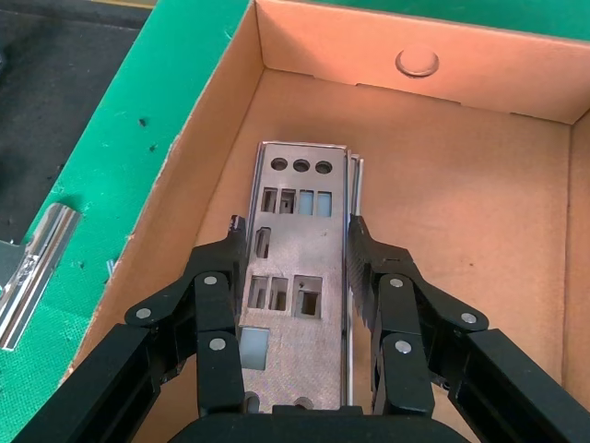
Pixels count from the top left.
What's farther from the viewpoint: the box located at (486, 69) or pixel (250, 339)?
the box located at (486, 69)
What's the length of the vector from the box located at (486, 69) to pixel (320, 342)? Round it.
about 0.16 meters
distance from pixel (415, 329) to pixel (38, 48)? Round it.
about 0.43 meters
